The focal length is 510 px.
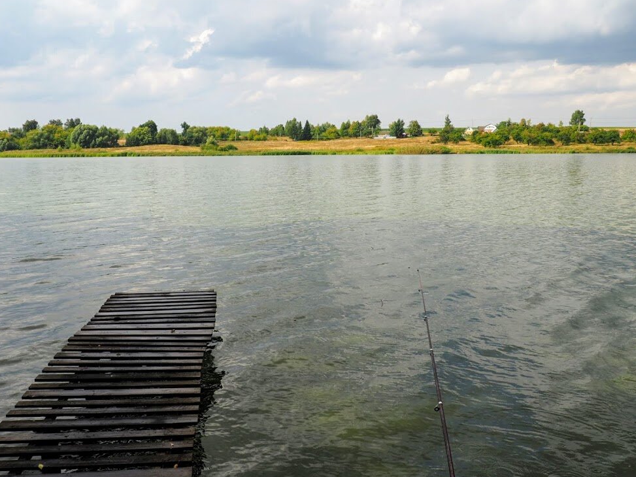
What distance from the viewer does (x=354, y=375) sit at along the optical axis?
10598 mm

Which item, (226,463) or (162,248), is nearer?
(226,463)

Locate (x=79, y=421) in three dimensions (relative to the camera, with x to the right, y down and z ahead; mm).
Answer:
(-3512, 2690, 7479)

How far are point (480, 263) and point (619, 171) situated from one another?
67277 mm

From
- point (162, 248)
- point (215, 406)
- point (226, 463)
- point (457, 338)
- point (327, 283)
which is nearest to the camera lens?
point (226, 463)

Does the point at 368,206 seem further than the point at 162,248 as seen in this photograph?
Yes

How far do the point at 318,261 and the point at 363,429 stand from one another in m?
12.0

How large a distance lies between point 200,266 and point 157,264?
1.85m

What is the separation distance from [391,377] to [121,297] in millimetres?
7934

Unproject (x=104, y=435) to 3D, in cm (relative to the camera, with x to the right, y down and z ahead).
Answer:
(-297, 275, 708)

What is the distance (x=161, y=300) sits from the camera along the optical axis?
1372cm

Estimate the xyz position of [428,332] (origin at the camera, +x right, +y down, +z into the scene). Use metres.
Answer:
(2.43, 2.08, 11.30)

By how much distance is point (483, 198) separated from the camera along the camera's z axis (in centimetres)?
4223

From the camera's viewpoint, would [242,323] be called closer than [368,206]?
Yes

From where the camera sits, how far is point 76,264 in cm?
2027

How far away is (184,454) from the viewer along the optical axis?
6.79 metres

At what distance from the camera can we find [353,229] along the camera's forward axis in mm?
27593

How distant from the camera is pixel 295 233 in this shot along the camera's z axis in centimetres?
2621

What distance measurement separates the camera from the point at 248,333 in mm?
13057

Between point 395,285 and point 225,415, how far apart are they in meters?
9.19

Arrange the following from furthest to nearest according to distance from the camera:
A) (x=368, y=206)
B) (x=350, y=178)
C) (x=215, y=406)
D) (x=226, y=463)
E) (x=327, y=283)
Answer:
(x=350, y=178)
(x=368, y=206)
(x=327, y=283)
(x=215, y=406)
(x=226, y=463)

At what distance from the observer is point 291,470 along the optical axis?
7.55m

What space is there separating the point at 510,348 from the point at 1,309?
14.0m
